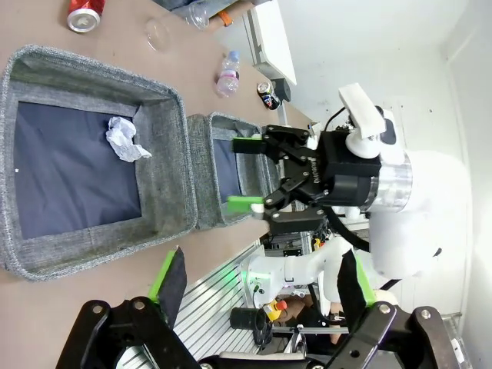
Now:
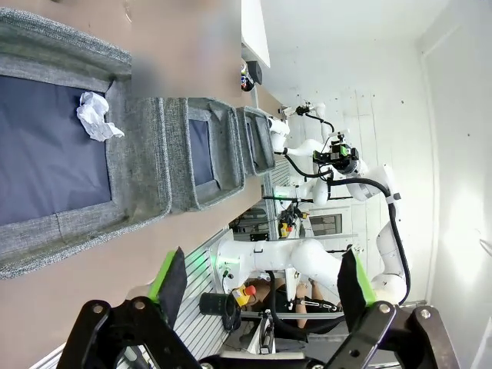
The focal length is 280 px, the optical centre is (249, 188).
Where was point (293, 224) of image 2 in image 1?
[326, 240]
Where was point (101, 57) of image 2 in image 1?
[126, 85]
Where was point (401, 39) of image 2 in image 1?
[424, 47]
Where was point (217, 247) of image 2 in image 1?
[248, 262]
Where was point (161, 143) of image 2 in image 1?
[187, 163]
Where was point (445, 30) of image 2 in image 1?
[465, 34]
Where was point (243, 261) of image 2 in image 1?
[273, 276]
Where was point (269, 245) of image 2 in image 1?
[300, 260]
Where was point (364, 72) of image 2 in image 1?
[391, 83]
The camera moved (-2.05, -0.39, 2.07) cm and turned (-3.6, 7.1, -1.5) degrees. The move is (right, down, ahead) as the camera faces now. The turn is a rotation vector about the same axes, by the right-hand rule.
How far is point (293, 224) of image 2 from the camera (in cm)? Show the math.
Same point in image 1: (326, 240)
Lens distortion: small
With the camera's turn undone = (326, 240) rotated by (3.6, -7.1, 1.5) degrees = (288, 222)
Disparity in x = 288 - 293 = -5 px, too small to triangulate
Depth by eye ≈ 245.3 cm
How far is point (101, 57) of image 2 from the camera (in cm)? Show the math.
Same point in image 1: (126, 85)
Lens distortion: too large to triangulate
Depth by eye ≈ 27.9 cm
